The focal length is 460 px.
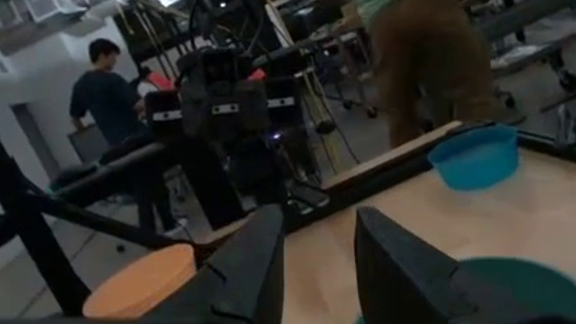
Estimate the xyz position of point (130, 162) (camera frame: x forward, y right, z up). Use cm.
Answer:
(98.2, -33.9, 0.0)

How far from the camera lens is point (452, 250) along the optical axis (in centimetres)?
51.0

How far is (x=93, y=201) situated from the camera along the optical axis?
975 mm

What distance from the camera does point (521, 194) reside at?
0.558m

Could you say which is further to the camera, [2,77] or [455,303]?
[2,77]

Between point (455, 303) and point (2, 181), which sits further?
point (2, 181)

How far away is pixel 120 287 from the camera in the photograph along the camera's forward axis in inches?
26.48

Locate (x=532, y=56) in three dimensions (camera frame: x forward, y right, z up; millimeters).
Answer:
(2236, 1160, 503)

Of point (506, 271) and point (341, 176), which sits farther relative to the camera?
point (341, 176)

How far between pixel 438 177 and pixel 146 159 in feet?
1.965

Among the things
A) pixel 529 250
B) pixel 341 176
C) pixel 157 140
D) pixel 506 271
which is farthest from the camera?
pixel 341 176

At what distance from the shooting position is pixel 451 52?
1.555 meters

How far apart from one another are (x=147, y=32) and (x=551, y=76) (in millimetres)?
2703

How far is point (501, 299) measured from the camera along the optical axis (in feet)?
0.215

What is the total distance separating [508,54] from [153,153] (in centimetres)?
198.3

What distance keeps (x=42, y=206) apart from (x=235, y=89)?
14.27 inches

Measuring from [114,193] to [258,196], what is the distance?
40.8 cm

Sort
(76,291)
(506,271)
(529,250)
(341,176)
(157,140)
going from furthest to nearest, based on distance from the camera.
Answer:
(341,176), (76,291), (157,140), (529,250), (506,271)

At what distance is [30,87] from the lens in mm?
3862

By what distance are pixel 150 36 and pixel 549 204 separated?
322.0 cm

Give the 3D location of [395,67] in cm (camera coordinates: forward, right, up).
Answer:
(163.5, 37.5, 33.0)

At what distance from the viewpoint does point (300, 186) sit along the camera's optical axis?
31.28 inches

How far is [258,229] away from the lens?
0.094 meters
